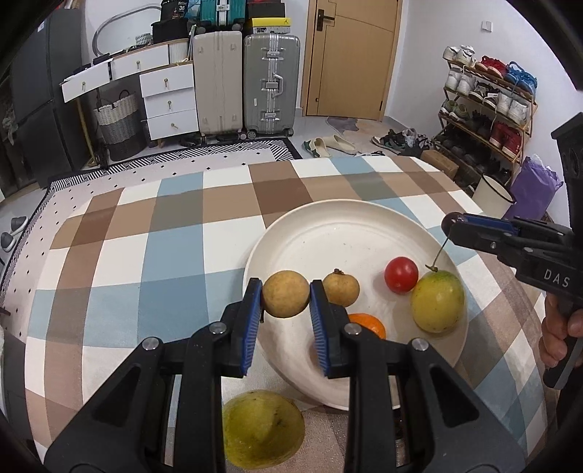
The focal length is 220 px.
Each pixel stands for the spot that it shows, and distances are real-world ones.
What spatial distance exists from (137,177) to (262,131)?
861 mm

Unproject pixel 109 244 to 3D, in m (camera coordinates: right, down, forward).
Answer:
(-0.202, 0.019, 0.199)

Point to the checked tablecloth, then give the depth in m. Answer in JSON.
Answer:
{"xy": [146, 255], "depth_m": 0.196}

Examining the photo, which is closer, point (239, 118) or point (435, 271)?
point (435, 271)

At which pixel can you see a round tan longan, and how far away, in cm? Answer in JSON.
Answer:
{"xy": [286, 294], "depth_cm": 10.4}

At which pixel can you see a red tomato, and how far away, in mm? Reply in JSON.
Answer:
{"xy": [401, 274], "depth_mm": 165}

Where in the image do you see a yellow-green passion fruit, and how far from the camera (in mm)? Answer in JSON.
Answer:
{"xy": [437, 301], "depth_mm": 129}

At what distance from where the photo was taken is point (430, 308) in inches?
5.21

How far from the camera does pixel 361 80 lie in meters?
1.729

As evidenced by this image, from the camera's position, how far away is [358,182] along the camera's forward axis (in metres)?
0.306

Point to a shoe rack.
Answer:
(488, 106)

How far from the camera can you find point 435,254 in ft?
0.632

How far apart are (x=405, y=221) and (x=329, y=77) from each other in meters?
2.004

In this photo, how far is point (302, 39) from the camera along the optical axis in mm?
1356

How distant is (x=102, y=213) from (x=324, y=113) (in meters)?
2.111

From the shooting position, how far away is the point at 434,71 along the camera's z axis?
1.234 metres

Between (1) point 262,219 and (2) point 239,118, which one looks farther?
(2) point 239,118

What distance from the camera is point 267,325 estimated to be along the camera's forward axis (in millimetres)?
148

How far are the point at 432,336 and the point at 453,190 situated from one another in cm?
30.8

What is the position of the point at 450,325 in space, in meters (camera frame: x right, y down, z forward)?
(0.127, 0.075, 0.125)

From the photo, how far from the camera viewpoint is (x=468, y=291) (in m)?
0.181

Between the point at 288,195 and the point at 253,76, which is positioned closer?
the point at 288,195

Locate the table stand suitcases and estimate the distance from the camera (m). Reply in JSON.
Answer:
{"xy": [272, 84], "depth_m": 1.178}
